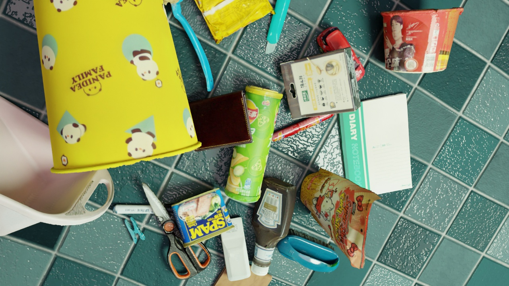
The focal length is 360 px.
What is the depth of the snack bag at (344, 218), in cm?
67.7
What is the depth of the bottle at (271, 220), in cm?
73.5
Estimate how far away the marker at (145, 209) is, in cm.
71.6
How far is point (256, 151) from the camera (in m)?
0.661
